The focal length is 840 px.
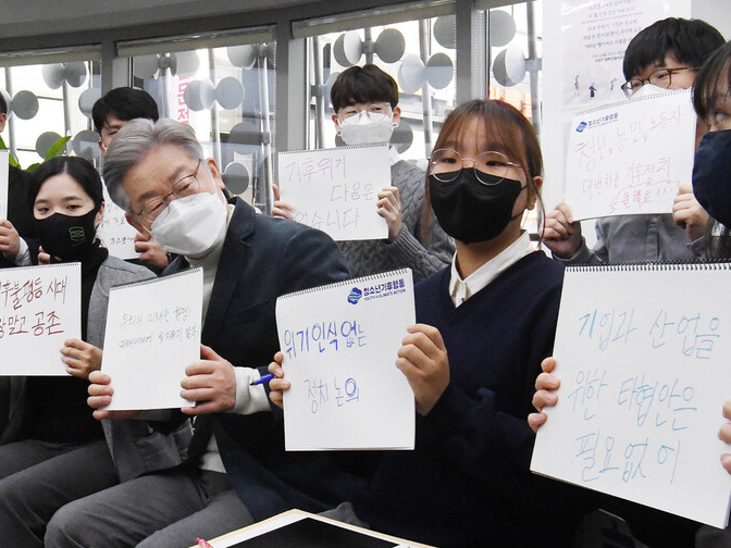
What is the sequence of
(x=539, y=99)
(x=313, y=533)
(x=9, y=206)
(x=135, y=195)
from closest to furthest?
(x=313, y=533)
(x=135, y=195)
(x=9, y=206)
(x=539, y=99)

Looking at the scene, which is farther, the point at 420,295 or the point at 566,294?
the point at 420,295

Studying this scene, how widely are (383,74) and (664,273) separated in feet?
6.85

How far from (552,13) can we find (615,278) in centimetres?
244

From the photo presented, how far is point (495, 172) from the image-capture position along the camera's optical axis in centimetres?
167

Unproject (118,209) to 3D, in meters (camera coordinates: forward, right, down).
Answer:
(3.22, -0.96, -0.25)

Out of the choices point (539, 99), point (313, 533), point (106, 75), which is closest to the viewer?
point (313, 533)

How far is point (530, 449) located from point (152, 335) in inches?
36.8

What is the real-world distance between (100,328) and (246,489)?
752 millimetres

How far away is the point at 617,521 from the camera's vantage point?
154 centimetres

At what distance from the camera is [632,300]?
123cm

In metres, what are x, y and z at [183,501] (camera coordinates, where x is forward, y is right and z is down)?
(2.07, -0.45, 0.57)

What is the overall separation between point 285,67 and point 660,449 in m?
4.44

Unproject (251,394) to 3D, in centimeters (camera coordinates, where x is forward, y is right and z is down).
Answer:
(190, -26, 27)

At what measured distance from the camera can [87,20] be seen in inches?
214

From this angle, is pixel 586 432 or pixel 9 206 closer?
pixel 586 432

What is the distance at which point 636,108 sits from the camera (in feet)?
6.92

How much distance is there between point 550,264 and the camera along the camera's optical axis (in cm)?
164

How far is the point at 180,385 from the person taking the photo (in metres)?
1.85

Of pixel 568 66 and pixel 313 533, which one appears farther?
pixel 568 66

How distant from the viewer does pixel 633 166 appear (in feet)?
6.83

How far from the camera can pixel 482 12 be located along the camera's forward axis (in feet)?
15.2

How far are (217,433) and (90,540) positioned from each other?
1.28 feet
